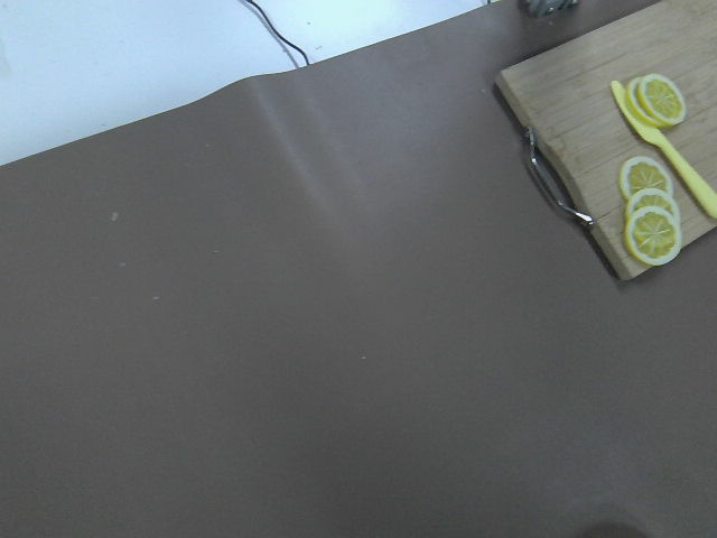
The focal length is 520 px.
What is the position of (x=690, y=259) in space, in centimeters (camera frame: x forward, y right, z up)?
(53.1, 33.9, 1.3)

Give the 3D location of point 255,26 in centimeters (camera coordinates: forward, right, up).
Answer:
(60.2, -11.9, 28.4)

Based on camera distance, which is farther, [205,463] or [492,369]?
[492,369]

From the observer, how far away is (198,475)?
41.3 centimetres

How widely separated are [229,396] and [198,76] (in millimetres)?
353

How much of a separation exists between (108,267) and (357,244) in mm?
213

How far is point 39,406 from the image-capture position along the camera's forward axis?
0.405 m

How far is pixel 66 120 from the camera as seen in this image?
52.5 cm

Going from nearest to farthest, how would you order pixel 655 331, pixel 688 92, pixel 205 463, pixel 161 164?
pixel 205 463 → pixel 161 164 → pixel 655 331 → pixel 688 92

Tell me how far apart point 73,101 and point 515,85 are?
45.2cm

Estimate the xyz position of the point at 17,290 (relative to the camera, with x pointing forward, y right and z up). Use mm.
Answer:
(419, -276, -15)

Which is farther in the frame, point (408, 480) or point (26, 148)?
point (26, 148)

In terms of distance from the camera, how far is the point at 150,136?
464 millimetres

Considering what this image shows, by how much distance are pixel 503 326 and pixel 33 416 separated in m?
0.399

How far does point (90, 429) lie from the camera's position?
40.7cm

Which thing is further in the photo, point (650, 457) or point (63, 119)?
point (63, 119)

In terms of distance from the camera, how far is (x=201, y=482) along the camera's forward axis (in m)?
0.412

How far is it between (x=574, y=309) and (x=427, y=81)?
0.874 feet

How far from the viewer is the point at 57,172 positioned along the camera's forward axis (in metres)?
0.445

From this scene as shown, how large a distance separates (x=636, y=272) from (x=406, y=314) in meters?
0.228

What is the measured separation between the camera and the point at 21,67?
0.536 meters

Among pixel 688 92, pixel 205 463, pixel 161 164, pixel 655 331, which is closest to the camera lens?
pixel 205 463

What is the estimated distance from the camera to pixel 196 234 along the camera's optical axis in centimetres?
45.2
